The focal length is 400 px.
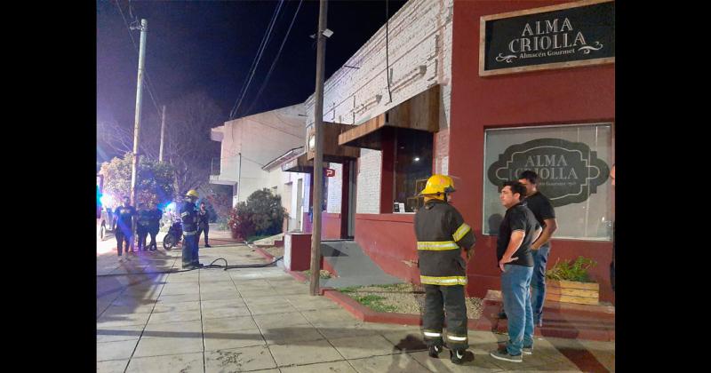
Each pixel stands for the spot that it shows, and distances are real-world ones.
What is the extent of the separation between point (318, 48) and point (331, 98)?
7.84m

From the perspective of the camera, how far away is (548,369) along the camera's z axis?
3.95 metres

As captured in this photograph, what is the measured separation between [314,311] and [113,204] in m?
22.7

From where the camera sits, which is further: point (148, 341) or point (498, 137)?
point (498, 137)

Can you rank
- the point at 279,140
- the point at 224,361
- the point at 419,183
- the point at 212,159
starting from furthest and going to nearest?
the point at 212,159, the point at 279,140, the point at 419,183, the point at 224,361

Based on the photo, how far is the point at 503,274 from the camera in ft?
13.7

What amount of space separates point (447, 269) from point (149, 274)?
752 centimetres

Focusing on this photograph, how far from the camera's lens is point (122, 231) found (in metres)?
12.1

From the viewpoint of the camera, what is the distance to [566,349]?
14.7 ft

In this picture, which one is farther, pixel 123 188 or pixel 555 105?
pixel 123 188

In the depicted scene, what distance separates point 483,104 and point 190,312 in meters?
5.89

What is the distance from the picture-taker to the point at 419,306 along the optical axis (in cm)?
602

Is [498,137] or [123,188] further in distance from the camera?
[123,188]

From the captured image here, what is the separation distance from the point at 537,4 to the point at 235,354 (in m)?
7.08

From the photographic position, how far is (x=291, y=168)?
1485 centimetres

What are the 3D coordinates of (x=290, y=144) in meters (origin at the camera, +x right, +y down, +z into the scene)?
(-4.42, -2.86, 27.00)

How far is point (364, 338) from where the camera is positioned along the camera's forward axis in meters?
4.75

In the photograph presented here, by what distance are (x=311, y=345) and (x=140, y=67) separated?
49.6 feet

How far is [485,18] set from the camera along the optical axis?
7.18 meters

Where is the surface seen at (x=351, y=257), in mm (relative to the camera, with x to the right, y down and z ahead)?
(-95, 1684, 9508)

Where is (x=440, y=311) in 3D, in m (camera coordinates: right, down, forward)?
(0.89, 1.31, 4.20)

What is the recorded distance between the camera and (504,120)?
22.6 feet

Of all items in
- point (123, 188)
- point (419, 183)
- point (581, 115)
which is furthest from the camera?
point (123, 188)
